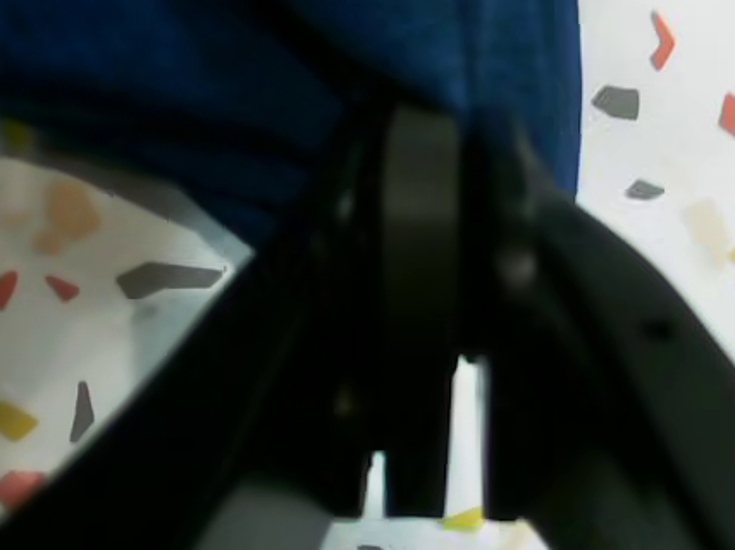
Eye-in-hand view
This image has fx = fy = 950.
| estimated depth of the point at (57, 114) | 0.166 meters. |
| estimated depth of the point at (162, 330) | 0.196 meters. |
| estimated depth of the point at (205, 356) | 0.080 meters. |
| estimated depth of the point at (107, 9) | 0.152 meters. |
